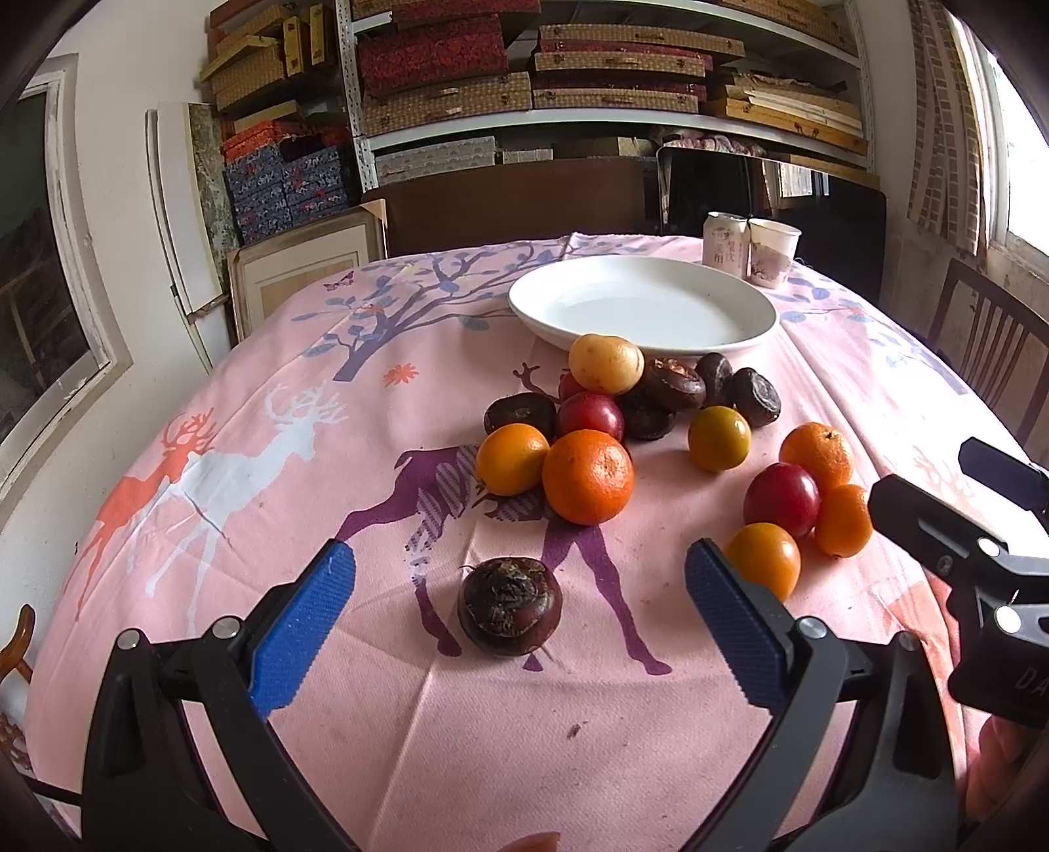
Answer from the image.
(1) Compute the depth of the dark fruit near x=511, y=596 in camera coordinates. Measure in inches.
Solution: Estimated at 6 inches.
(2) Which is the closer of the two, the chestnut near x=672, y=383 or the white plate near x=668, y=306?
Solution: The chestnut is nearer.
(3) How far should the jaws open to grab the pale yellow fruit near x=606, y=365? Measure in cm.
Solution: About 4 centimetres across.
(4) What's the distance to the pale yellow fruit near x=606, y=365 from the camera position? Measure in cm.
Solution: That's 22 centimetres.
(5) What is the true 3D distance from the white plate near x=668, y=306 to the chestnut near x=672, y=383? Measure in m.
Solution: Somewhere around 0.21 metres.
